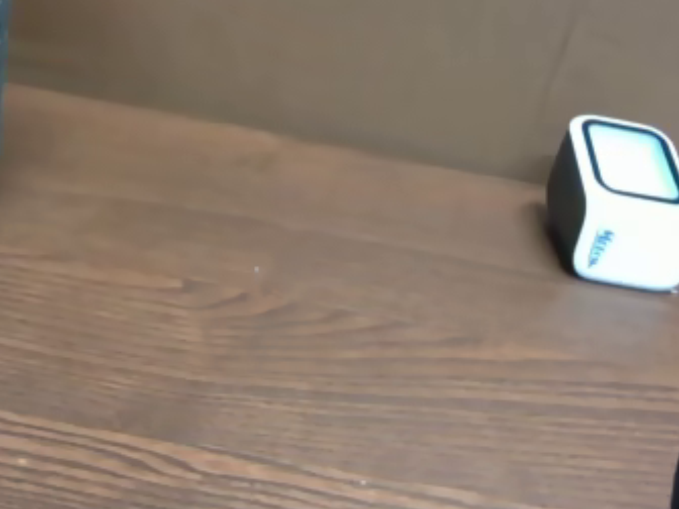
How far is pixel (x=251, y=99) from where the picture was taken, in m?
0.612 metres
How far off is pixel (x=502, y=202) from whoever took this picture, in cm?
58.1 centimetres
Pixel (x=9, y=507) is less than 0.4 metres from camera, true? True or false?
true
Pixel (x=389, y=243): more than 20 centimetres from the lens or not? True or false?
true
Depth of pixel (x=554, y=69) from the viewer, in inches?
22.8 inches
